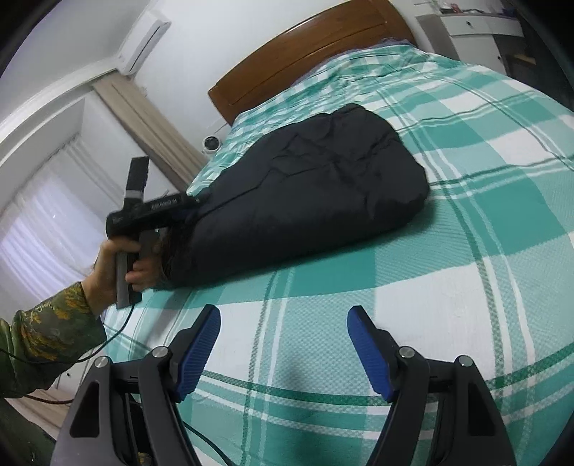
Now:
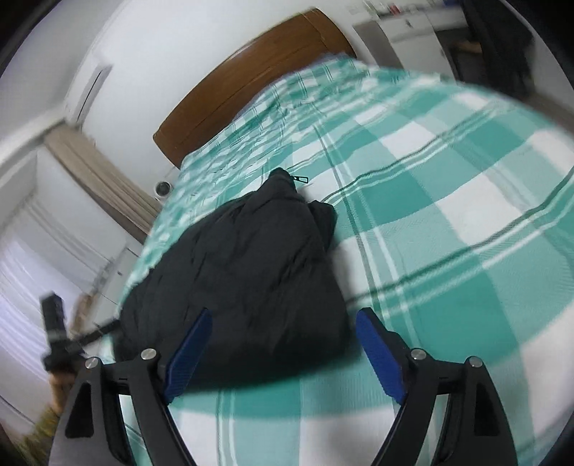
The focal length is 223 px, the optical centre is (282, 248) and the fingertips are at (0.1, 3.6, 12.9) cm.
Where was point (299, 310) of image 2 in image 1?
[385, 175]
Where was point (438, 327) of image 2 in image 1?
[499, 207]
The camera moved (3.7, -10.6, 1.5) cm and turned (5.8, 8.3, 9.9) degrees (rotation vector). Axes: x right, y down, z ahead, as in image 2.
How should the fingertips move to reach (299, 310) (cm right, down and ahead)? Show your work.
Same point in image 1: (385, 175)
Lens distortion: too large to triangulate
Depth ≈ 16.3 cm
Right of the camera ≈ 1.2 cm
Down from the camera ≈ 4.7 cm
Offset = (right, down, depth) - fingertips = (1.2, 4.7, 16.3) - (0.1, 3.6, 12.9) = (1.1, 1.1, 3.4) cm
Between the fingers? no
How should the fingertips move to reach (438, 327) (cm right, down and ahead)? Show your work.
Same point in image 1: (499, 207)
Lens distortion: too large to triangulate
Depth ≈ 12.4 cm
Right of the camera ≈ 11.3 cm
Down from the camera ≈ 5.8 cm
Offset = (right, down, depth) - fingertips = (11.3, 5.8, 12.4) - (0.1, 3.6, 12.9) = (11.2, 2.2, -0.5) cm
Between the fingers? no
